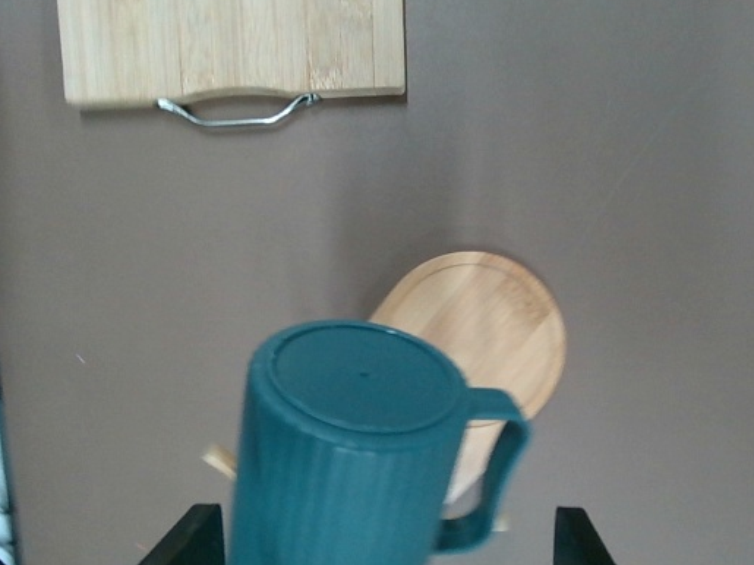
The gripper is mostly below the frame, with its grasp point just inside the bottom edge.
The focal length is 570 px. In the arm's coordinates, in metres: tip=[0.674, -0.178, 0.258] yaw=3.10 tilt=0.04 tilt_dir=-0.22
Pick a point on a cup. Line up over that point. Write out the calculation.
Cup: pixel (349, 482)
Spot straight below the gripper: (391, 524)
Offset right in the picture: about -0.011 m
Offset up in the picture: about 0.017 m
Picture right, in the arm's axes = (cos(yaw), sin(yaw)) = (cos(3.10), sin(3.10)) = (-0.999, 0.042)
Picture up, in the arm's axes = (-sin(yaw), cos(yaw)) = (-0.042, -0.999)
Move = offset right * picture right + offset up * picture up = -0.011 * (-0.999, 0.042) + 0.017 * (-0.042, -0.999) = (0.010, -0.017) m
Target = tip + move = (0.674, -0.178) + (0.010, -0.017) = (0.684, -0.195) m
Length of the move = sqrt(0.010^2 + (-0.017)^2) = 0.01972 m
Lined up before the move (within 0.02 m)? 0.01972 < 0.02, so yes
